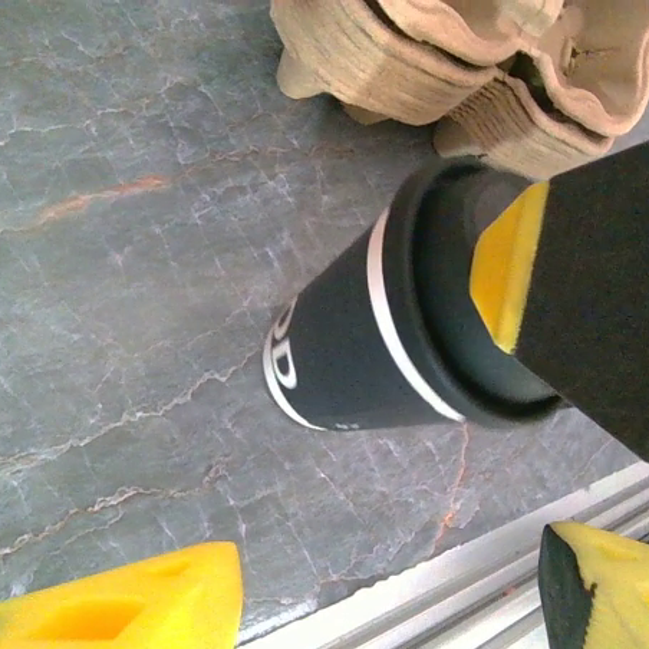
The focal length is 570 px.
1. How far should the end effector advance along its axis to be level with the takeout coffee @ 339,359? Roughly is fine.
10 cm
